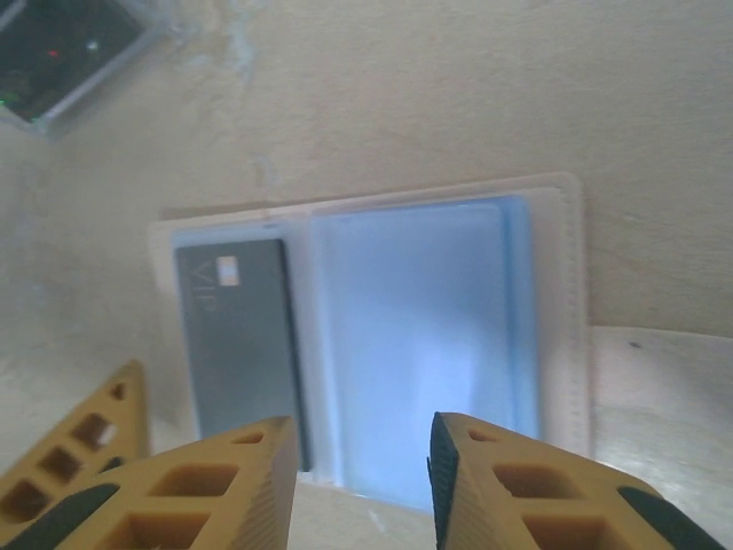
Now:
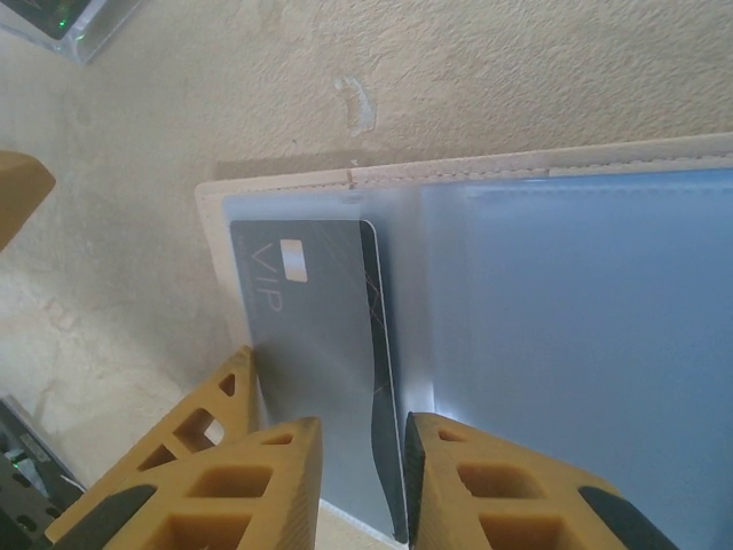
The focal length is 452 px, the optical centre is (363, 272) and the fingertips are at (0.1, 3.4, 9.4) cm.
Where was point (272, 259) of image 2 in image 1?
[209, 272]
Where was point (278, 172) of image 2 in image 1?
[213, 214]
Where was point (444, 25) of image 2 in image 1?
[314, 127]
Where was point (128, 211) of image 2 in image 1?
[79, 256]
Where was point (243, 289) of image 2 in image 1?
[183, 299]
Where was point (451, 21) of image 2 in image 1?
[318, 125]
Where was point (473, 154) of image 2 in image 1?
[336, 199]
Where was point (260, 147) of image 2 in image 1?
[196, 200]
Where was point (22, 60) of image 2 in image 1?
out of view
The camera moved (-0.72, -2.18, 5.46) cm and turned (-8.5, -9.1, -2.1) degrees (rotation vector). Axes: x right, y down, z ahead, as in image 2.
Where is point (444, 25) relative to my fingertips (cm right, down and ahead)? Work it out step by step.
In image 1: (314, 127)
Lens distortion: small
With the camera's turn undone = (314, 127) rotated by (8.5, 9.1, 2.1) degrees = (392, 49)
Shift in x = 392 - 444 = -52 px
Pixels from centre = 392 - 363 = 29 px
Depth = (focal length * move right - pixels from centre * move ahead) / shift = (452 * (-0.72) - 29 * 5.46) / (-52) = (-325.44 - 158.34) / (-52) = -483.78 / (-52) = 9.3 cm
Right of the camera = (x - centre x) * depth / focal length = (444 - 363) * 9.3 / 452 = 1.7 cm
Down from the camera = (y - centre y) * depth / focal length = (25 - 272) * 9.3 / 452 = -5.1 cm
From the fingertips = (right, down, depth) - fingertips = (1.7, -5.1, 9.3) - (0.1, 3.4, 9.4) = (1.6, -8.5, -0.1) cm
Between the fingers? no
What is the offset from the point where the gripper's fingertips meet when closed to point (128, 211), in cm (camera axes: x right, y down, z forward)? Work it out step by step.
In image 1: (79, 256)
Lens distortion: small
With the camera's turn undone = (79, 256) rotated by (8.5, 9.1, 2.1) degrees = (169, 183)
Shift in x = 169 - 128 = 41 px
Pixels from centre = 169 - 363 = -194 px
Depth = (focal length * move right - pixels from centre * move ahead) / shift = (452 * (-0.72) - (-194) * 5.46) / 41 = (-325.44 - (-1059.24)) / 41 = 733.8 / 41 = 17.9 cm
Right of the camera = (x - centre x) * depth / focal length = (128 - 363) * 17.9 / 452 = -9.3 cm
Down from the camera = (y - centre y) * depth / focal length = (211 - 272) * 17.9 / 452 = -2.4 cm
From the fingertips = (right, down, depth) - fingertips = (-9.3, -2.4, 17.9) - (0.1, 3.4, 9.4) = (-9.4, -5.8, 8.5) cm
Between the fingers? no
